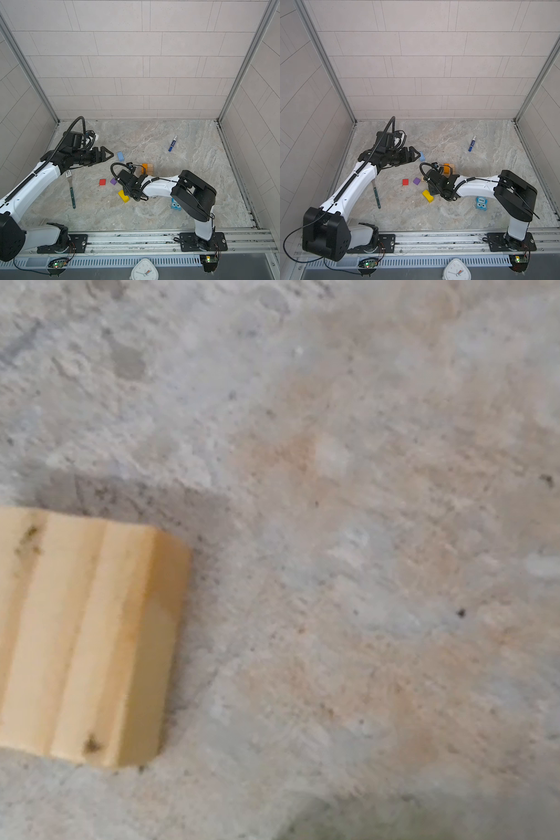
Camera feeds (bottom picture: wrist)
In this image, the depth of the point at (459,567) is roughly 10.6 centimeters.
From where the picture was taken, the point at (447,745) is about 10.2 centimeters away.
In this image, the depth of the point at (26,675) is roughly 10.1 centimeters.
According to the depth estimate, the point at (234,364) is 11.8 centimeters from the camera.
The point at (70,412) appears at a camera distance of 12.2 centimeters.
